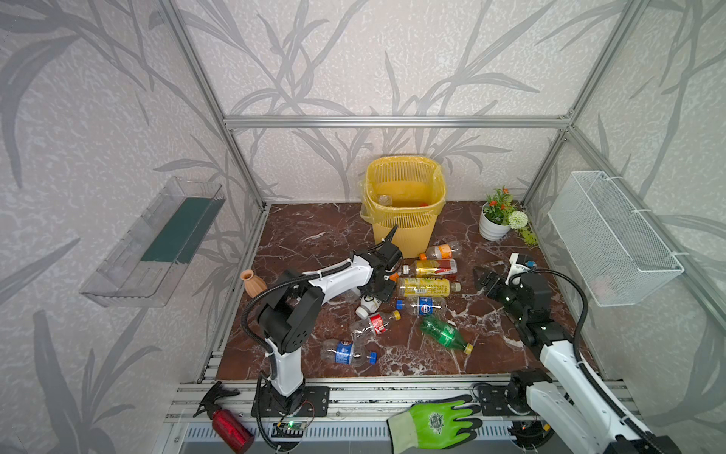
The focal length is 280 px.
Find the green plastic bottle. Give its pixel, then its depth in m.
(447, 334), 0.812 m
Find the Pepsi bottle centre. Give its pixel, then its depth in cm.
(418, 305), 87.1 cm
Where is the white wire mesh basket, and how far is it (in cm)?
(633, 264), 60.7 cm
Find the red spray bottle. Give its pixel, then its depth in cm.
(229, 428), 68.1 cm
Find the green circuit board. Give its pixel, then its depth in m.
(294, 427), 0.716 m
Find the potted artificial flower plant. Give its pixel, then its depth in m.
(501, 213), 1.000 m
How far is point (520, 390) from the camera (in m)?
0.664
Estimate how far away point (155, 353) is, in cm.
70.8
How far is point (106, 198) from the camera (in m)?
0.576
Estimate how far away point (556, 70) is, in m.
0.859
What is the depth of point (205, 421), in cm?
71.1
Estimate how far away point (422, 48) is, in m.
0.813
